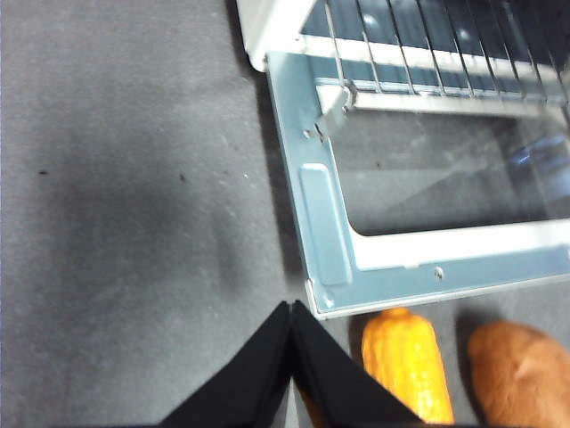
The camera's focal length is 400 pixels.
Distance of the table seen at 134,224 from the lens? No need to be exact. It's roughly 0.23 metres from the lens.
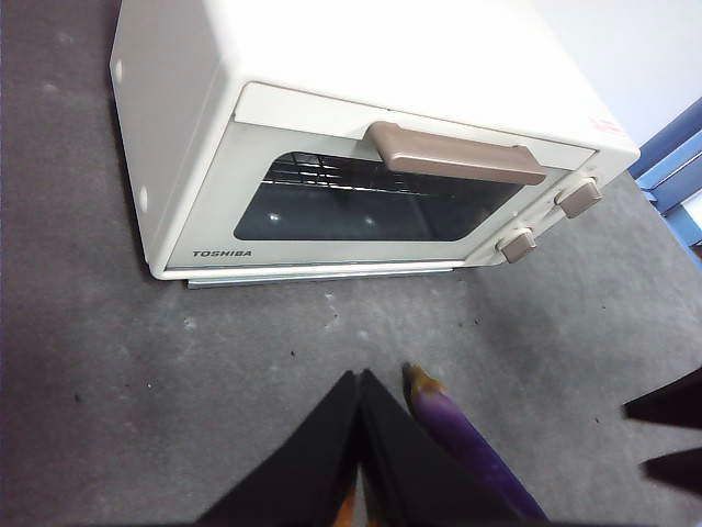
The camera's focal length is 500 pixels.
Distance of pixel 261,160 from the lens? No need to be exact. It's roughly 0.27 metres from the lens.
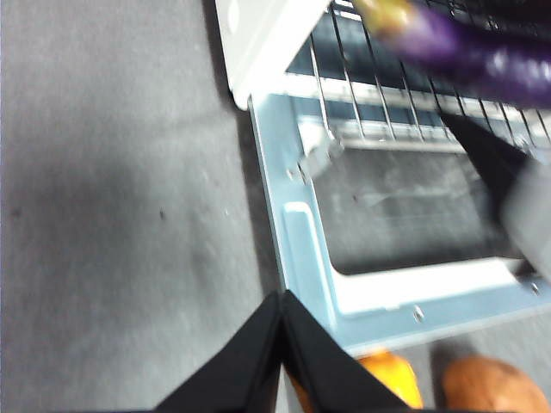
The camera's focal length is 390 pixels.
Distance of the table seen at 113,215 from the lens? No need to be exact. It's roughly 0.23 metres from the lens.
